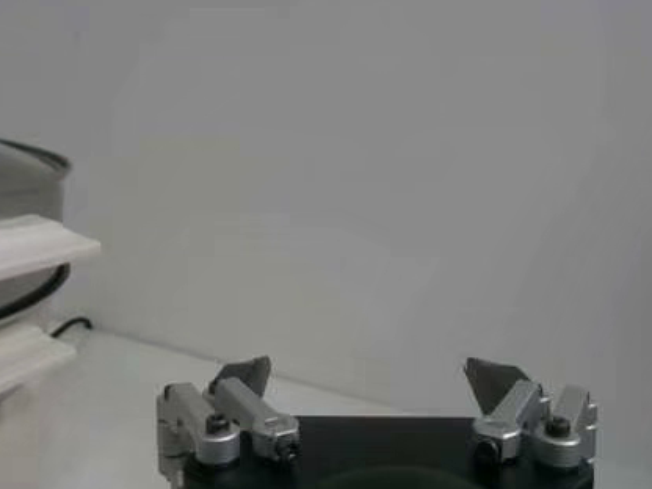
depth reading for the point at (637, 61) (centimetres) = 43.4
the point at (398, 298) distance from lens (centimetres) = 52.2
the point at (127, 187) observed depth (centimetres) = 57.4
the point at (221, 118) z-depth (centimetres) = 53.6
